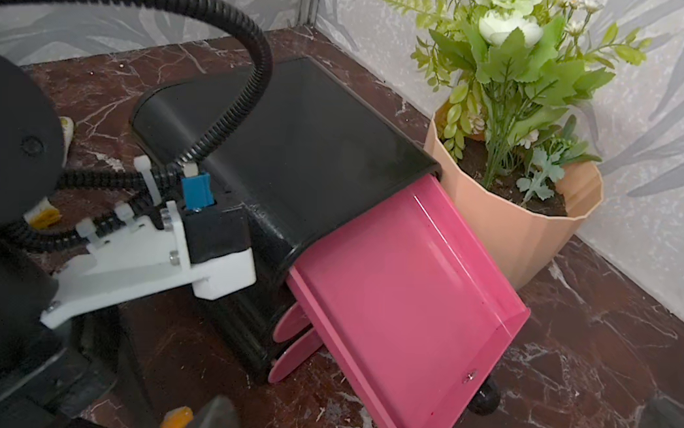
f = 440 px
[INFO] lens-to-spot at pixel (346,14) distance: 89.4 cm
[INFO] sensor-to-spot at pixel (273,283) distance: 32.3 cm
[INFO] the spot at pixel (449,285) vs the spot at pixel (62,321) nearer: The spot at pixel (62,321)
[INFO] more distant of the spot at pixel (208,359) / the spot at pixel (127,293): The spot at pixel (208,359)
[INFO] the spot at pixel (290,91) to the spot at pixel (346,14) dist: 55.5 cm
[INFO] the spot at pixel (290,91) z-depth: 41.7 cm
